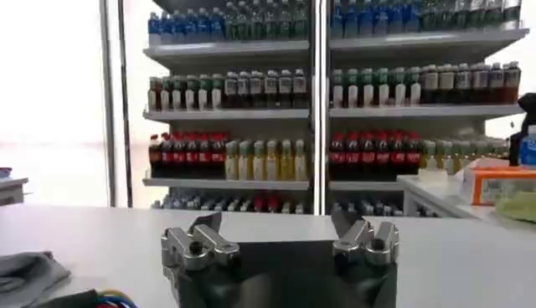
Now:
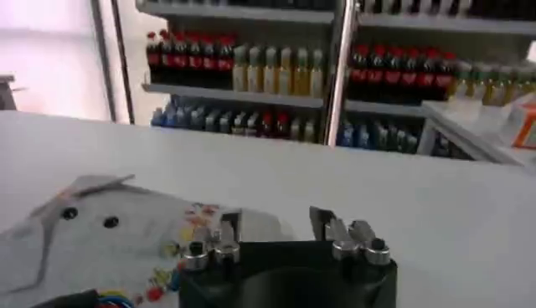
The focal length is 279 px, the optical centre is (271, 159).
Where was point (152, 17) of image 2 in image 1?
[157, 123]
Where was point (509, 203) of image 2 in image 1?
[460, 248]
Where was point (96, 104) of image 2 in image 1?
[100, 199]
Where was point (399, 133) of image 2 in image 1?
[384, 208]
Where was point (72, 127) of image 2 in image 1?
[75, 213]
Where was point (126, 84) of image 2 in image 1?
[128, 180]
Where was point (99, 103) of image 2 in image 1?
[102, 199]
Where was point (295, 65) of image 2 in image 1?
[280, 154]
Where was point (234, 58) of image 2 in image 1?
[226, 151]
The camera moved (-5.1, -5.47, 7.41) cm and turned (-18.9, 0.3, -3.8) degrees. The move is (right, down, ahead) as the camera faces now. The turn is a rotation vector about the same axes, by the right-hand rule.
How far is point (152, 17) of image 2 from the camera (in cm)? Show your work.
In image 1: (157, 123)
Lens distortion: small
Without the rotation = (157, 123) rotated by (18.9, -0.3, 3.8) degrees = (149, 12)
Shift in y = 12 - 17 = -5 px, too small to triangulate
Depth by eye ≈ 184.5 cm
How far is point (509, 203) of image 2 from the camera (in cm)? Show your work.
In image 1: (460, 248)
Lens distortion: small
Without the rotation = (460, 248) rotated by (18.9, -0.3, 3.8) degrees = (445, 164)
Shift in x = 445 - 509 = -64 px
Pixels from centre = 445 - 271 = 174 px
Depth = (focal length * move right - pixels from centre * move ahead) / shift = (279 * (-5.1) - 174 * 7.41) / (-64) = (-1422.9 - 1289.34) / (-64) = -2712.24 / (-64) = 42.4 cm
